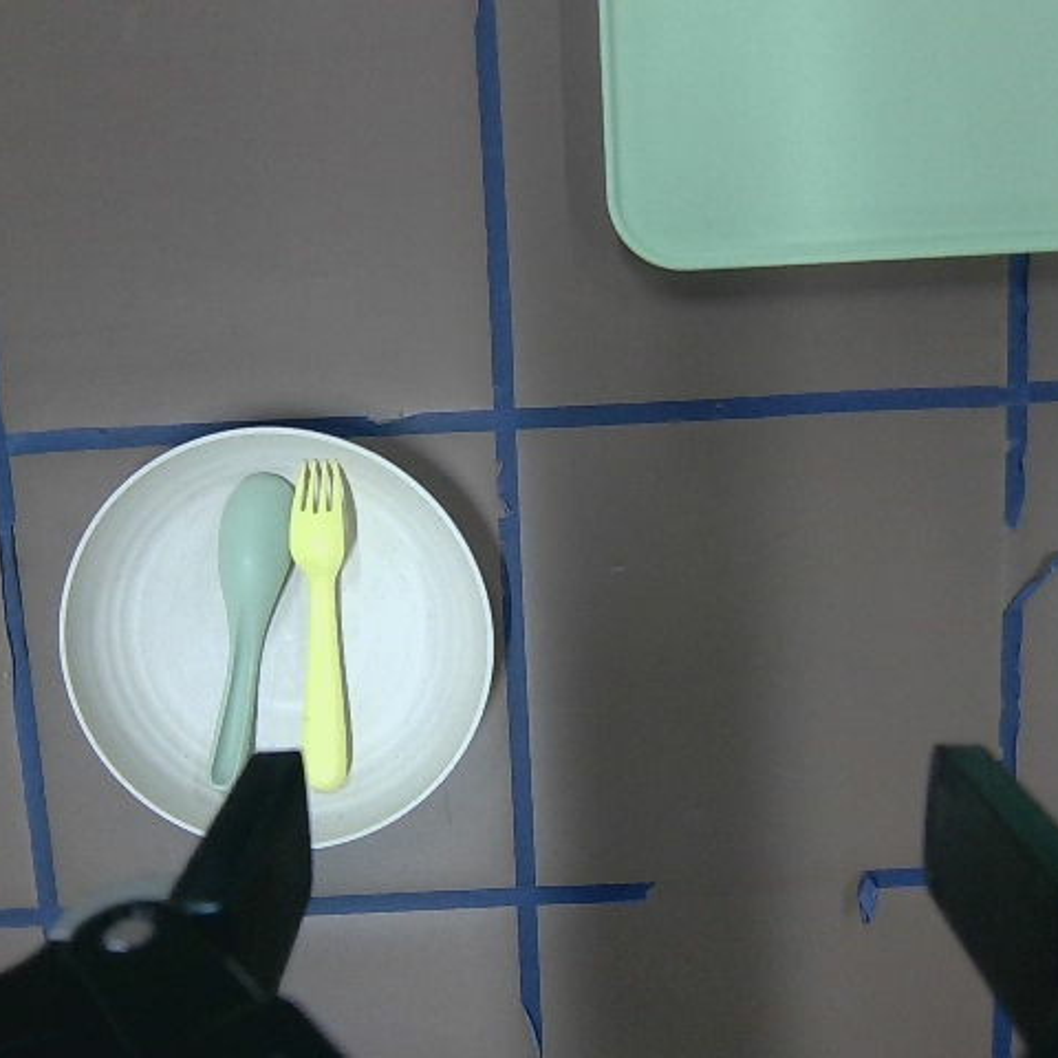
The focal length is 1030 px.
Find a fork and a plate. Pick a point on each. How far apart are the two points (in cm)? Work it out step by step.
Fork: pixel (318, 508), depth: about 47.0 cm
Plate: pixel (142, 605), depth: about 48.8 cm
Gap in the image plane: about 9.9 cm
Depth gap = 48.8 - 47.0 = 1.8 cm
Distance = sqrt(gap in the image plane^2 + depth gap^2) = sqrt(9.9^2 + 1.8^2) = 10.1 cm
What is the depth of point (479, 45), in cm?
45.5
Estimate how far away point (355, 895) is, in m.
0.514
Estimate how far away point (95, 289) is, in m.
0.470
